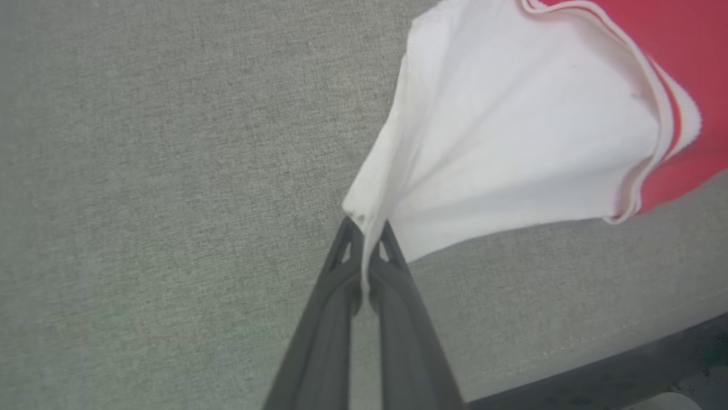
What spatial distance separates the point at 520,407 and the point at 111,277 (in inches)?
8.00

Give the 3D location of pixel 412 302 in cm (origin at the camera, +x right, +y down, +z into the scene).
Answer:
(1.1, 2.2, 7.0)

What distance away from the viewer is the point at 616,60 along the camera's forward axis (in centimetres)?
15.3

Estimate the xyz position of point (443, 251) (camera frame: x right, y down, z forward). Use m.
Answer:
(0.038, 0.022, 0.146)

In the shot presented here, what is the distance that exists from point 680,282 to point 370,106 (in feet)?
0.606

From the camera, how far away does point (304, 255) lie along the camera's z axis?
0.146 meters

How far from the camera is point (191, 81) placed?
0.527ft

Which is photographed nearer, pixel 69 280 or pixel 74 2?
pixel 69 280

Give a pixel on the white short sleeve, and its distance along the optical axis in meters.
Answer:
(511, 127), 0.145 meters

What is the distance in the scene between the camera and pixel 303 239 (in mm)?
147

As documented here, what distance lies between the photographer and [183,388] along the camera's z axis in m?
0.140

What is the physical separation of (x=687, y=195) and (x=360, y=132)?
178 millimetres

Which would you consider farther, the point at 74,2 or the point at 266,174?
the point at 74,2

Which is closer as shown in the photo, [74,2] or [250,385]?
[250,385]

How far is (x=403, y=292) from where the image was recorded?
0.072m

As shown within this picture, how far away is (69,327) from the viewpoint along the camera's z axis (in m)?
0.144

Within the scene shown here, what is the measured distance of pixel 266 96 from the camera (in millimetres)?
157

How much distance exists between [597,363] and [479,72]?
15.5 cm
